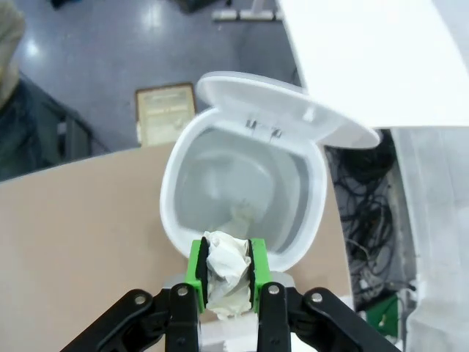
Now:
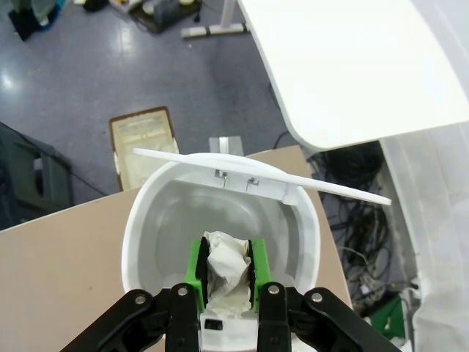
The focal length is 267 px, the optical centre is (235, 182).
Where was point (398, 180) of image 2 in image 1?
[407, 180]
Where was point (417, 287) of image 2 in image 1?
[414, 289]
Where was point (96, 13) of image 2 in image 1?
out of view
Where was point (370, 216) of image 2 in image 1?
[376, 212]
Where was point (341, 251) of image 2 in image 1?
[344, 242]
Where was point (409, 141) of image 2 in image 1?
[422, 144]
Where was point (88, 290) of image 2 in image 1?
[112, 231]
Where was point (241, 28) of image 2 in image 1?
[270, 16]
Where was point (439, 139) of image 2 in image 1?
[451, 145]
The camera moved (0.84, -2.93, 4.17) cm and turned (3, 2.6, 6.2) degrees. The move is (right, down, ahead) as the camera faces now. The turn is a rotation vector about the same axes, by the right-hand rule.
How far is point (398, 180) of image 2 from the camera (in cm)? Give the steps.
Match in image 1: (407, 180)
Lens distortion: too large to triangulate
Estimated depth ≈ 128.0 cm
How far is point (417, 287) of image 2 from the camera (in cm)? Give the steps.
Match in image 1: (414, 289)
Lens distortion: too large to triangulate
Estimated depth ≈ 120.2 cm
